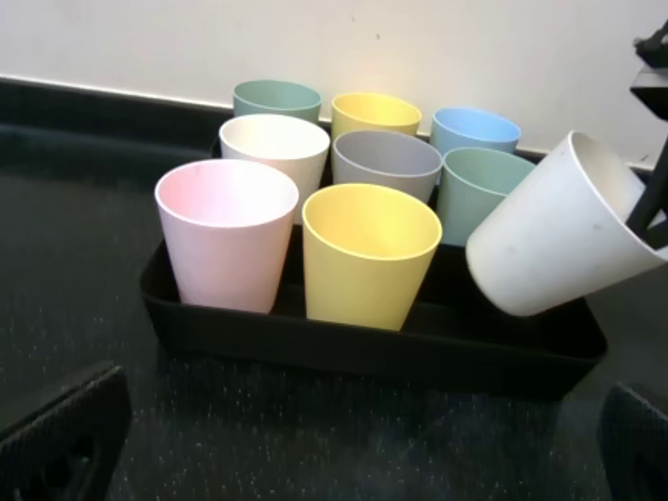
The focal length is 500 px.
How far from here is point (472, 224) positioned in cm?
35.7

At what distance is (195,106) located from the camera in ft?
1.668

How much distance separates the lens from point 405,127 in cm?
43.5

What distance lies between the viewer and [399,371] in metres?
0.289

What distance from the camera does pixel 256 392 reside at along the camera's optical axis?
0.278 m

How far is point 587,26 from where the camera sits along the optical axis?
0.441 m

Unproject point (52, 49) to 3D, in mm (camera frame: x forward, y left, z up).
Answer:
(498, 282, 202)

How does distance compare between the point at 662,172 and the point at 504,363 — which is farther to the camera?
the point at 504,363

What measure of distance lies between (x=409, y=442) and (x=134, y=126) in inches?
16.81

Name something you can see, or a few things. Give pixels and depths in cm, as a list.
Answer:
- white cup (556, 229): 24.2 cm
- tray wall (365, 354): 28.1 cm

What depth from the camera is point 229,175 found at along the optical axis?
1.007ft

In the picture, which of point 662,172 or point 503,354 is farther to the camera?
point 503,354

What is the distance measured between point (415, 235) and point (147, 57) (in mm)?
357

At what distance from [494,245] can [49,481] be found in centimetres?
24.1

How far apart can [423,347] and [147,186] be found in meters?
0.309

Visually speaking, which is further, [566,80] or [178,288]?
[566,80]

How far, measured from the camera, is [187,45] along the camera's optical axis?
0.487m

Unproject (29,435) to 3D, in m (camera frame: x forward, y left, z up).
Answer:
(0.074, 0.045, -0.027)
